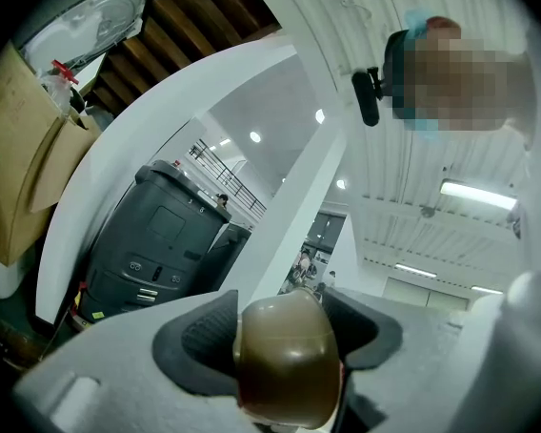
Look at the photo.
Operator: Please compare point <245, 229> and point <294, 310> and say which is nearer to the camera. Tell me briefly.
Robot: Closer: point <294, 310>
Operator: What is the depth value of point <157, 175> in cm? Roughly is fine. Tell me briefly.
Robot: Roughly 56cm from the viewpoint.
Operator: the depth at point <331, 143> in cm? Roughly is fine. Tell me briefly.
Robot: Approximately 96cm.
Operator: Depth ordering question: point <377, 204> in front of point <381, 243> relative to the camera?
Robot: Yes.
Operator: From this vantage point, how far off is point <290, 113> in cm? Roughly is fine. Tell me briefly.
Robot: Maybe 344cm.
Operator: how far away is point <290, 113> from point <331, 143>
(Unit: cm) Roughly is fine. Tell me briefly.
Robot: Looks like 335cm.
